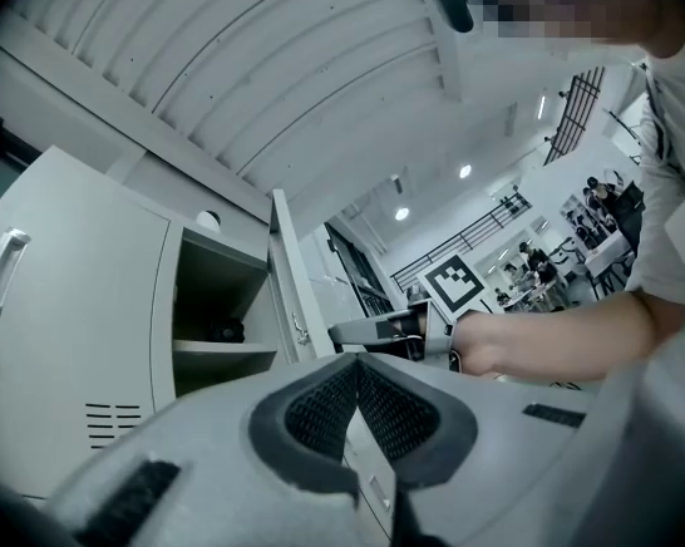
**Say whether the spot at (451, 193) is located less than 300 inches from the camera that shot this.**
yes

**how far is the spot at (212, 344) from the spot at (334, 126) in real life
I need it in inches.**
58.4 inches

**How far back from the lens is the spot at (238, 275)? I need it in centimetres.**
51.0 centimetres

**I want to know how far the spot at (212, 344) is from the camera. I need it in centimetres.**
31.9 centimetres

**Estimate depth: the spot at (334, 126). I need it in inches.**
45.6 inches

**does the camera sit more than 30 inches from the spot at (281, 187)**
yes

